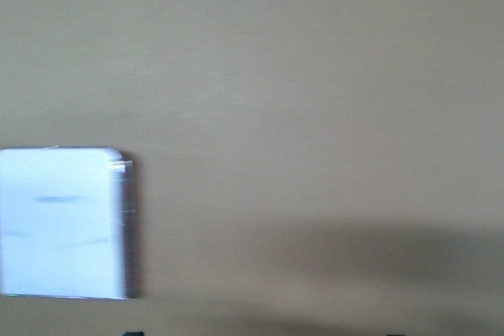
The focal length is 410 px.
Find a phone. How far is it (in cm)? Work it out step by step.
Position in the image: (63, 208)
Edge pixels: (61, 147), (63, 296)
Size in the image = √((63 − 61)² + (296 − 147)²) = 149 px
Actual size ≈ 8.4 cm
Depth = focal length × actual size / size in the image = 410 × 8.4 / 149 = 23.1 cm
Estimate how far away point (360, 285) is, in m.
0.235
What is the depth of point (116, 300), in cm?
24.4
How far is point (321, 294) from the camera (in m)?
0.237
